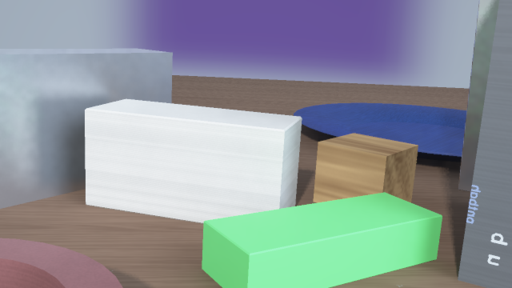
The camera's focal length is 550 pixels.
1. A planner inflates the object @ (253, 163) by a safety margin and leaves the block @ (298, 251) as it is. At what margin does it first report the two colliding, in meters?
0.017 meters.
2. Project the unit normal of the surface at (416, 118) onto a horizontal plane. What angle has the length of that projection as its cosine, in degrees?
74°.
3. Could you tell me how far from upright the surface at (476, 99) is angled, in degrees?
11°.
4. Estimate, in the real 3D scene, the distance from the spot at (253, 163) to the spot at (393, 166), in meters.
0.081 meters.
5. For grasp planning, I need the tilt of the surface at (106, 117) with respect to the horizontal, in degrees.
90°.
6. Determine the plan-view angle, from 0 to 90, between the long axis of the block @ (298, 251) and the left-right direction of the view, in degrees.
32°.
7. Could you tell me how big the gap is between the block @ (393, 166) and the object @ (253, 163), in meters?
0.019 meters.
